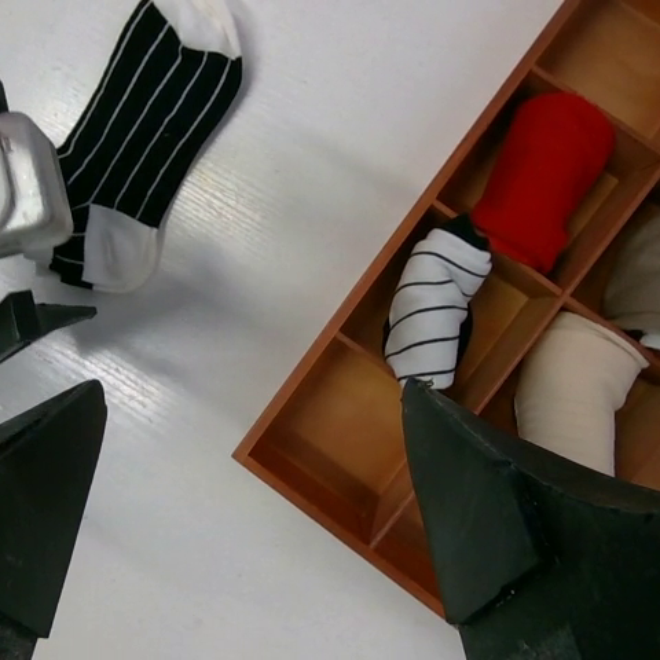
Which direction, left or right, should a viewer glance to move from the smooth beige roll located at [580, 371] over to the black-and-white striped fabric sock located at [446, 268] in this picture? Left
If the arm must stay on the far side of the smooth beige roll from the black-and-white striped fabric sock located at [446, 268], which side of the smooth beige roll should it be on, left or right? Right
